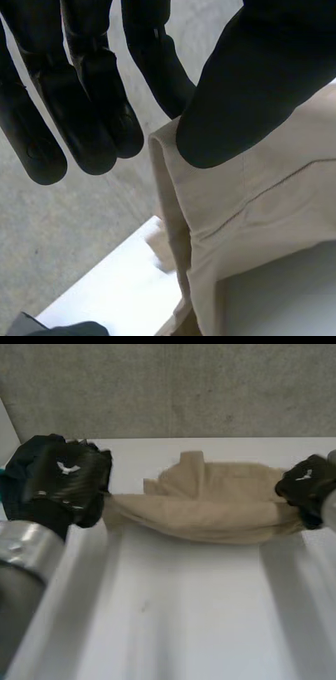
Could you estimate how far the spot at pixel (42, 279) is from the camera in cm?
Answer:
Roughly 61.3 cm.
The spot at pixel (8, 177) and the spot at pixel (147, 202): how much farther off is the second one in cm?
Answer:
I'd say 11.5 cm.
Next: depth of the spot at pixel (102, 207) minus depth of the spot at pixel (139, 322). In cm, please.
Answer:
It's 28.7 cm farther away.
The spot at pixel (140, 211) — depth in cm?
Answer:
Roughly 70.4 cm.
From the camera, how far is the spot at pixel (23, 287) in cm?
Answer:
It's about 59.8 cm away.
